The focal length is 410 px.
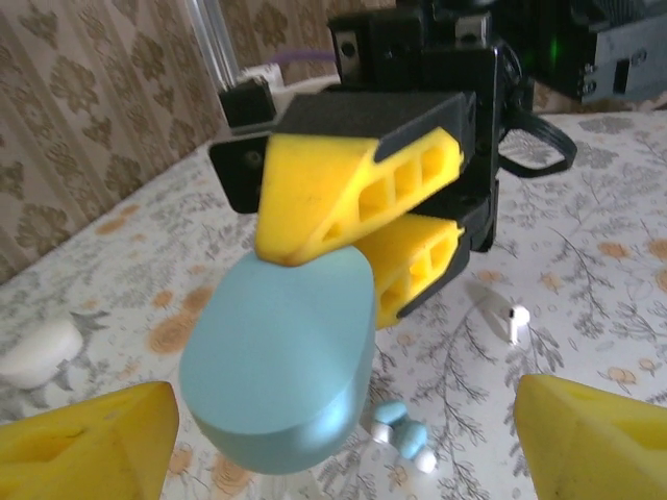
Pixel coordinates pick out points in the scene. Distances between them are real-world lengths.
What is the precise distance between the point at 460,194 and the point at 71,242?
0.536 metres

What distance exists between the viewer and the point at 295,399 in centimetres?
7.7

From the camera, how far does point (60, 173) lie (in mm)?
528

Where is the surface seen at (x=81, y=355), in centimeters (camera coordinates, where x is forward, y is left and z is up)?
(34.4, 21.8, -9.0)

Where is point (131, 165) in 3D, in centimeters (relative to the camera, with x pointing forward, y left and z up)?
(62.5, 31.8, 13.3)

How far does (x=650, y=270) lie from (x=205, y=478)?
0.347 metres

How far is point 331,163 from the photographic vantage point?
0.343ft

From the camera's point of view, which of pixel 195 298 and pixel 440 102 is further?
pixel 195 298

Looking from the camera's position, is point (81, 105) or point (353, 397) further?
point (81, 105)

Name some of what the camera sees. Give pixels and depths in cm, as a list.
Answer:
- table (584, 271): 31.9 cm
- earbuds (404, 432): 22.8 cm
- blue case (281, 354): 8.4 cm

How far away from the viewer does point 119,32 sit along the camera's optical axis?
1.925ft

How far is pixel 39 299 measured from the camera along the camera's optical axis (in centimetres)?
42.6

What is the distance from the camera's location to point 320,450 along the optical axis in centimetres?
8.3

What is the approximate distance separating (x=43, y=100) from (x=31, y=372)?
0.362 meters

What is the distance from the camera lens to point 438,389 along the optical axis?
0.260 meters

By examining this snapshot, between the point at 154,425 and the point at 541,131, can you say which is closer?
the point at 154,425

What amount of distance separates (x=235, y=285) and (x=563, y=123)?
57.8 cm

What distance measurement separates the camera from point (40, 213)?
508 millimetres
